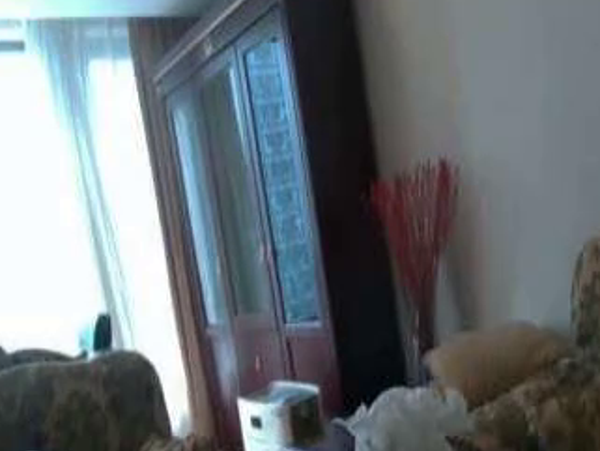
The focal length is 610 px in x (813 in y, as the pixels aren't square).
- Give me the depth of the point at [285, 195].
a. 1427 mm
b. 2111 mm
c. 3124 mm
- c
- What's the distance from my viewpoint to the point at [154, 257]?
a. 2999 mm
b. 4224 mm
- b
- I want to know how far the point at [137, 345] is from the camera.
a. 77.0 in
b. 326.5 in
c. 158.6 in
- c
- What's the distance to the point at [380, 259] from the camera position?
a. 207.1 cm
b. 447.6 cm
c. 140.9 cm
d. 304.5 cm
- d
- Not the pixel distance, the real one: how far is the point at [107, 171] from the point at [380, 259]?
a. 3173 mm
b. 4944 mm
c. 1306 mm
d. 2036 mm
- d
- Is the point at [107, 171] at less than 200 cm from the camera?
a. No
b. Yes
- a
